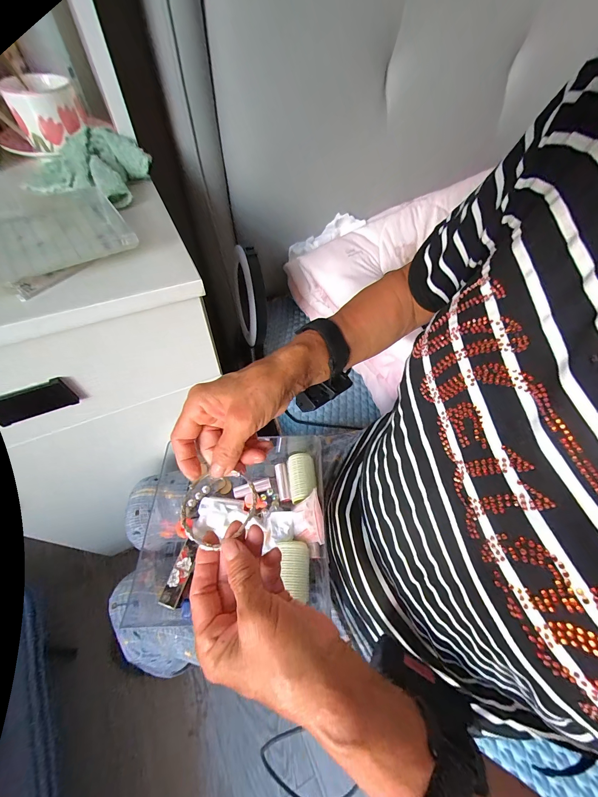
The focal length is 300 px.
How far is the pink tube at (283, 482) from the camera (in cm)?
42.7
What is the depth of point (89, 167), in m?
0.322
